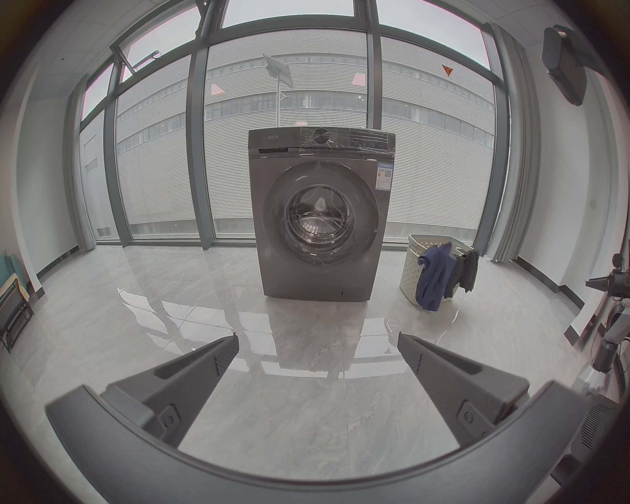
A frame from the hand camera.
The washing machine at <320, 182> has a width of 58 centimeters.
